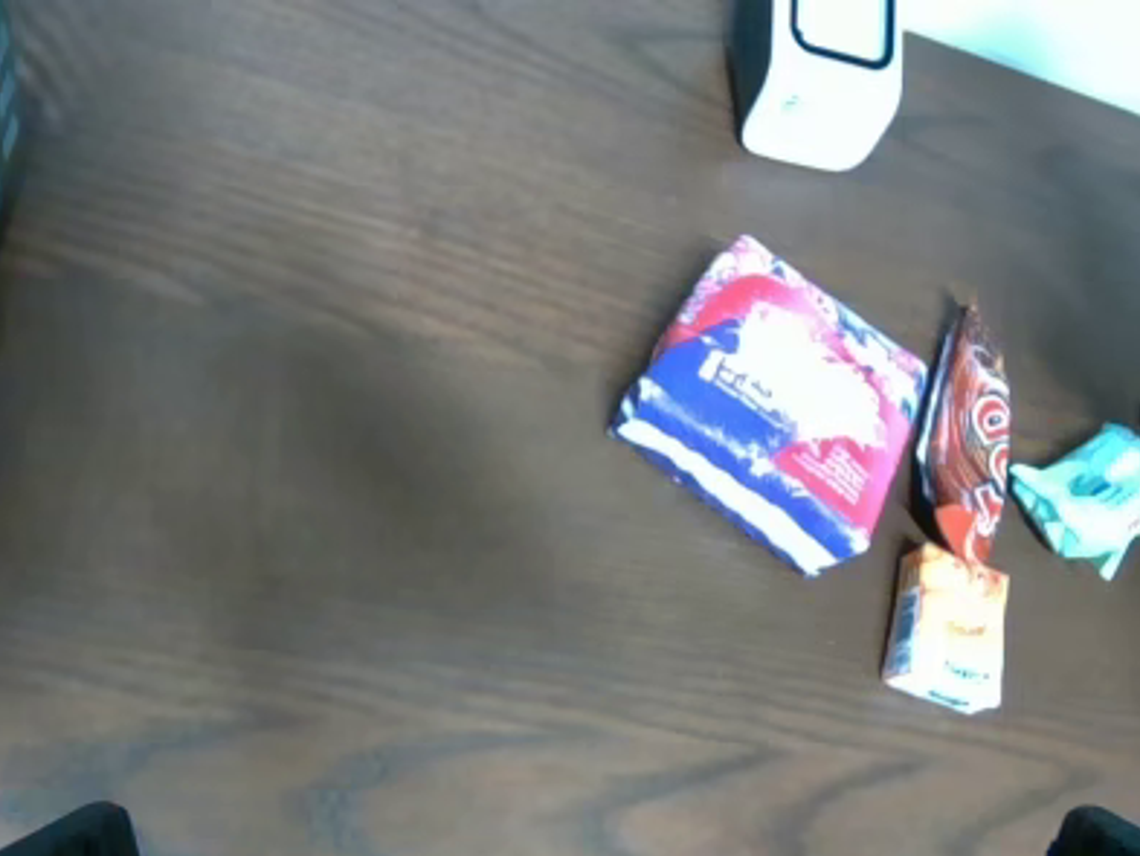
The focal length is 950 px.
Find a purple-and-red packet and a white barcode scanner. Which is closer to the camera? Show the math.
Purple-and-red packet: at (773, 396), depth ≈ 45.0 cm
White barcode scanner: at (819, 47), depth ≈ 53.3 cm
Depths: 45.0 < 53.3
Answer: purple-and-red packet
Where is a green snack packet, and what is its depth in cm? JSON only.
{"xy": [1109, 497], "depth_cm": 51.5}
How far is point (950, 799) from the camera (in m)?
0.47
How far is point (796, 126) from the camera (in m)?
0.56
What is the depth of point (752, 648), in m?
0.46
